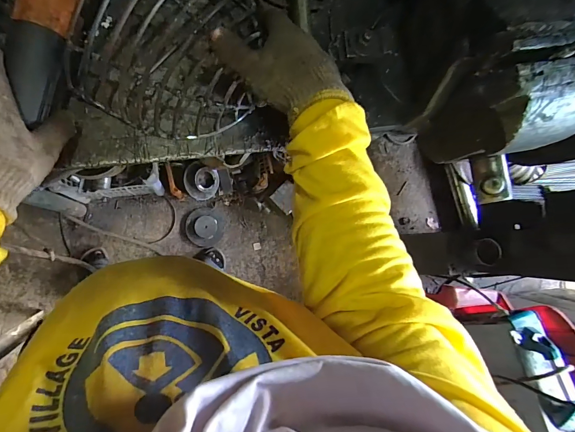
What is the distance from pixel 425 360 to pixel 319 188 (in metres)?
0.160

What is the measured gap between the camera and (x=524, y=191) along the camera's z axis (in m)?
1.119

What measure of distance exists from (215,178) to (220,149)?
2.522ft

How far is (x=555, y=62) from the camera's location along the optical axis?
0.283 meters

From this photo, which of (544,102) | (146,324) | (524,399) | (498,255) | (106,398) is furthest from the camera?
(498,255)

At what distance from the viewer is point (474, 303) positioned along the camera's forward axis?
1181 millimetres

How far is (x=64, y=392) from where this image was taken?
0.652 ft

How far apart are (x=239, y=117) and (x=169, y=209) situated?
0.899 meters

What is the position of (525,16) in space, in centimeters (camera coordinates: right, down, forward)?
(19.7, -16.6, 29.9)

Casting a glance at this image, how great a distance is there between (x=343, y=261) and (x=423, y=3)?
30.4cm

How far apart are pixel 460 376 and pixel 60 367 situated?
0.280 meters

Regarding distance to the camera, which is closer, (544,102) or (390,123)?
(544,102)

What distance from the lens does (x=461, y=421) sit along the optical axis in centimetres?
17.5

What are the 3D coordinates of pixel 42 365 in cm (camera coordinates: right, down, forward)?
(-16.6, 10.1, 21.4)

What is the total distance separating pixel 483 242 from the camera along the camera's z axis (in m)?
1.182

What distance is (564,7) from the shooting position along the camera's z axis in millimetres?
311

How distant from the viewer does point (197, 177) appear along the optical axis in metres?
1.137

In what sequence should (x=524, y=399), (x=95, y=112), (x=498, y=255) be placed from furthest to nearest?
(x=498, y=255), (x=524, y=399), (x=95, y=112)

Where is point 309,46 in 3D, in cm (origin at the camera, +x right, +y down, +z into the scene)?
(2.0, -16.1, 32.3)

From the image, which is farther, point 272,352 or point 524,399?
point 524,399

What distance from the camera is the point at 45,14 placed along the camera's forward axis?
319 millimetres

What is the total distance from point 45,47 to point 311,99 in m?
0.281

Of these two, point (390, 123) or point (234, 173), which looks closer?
point (390, 123)
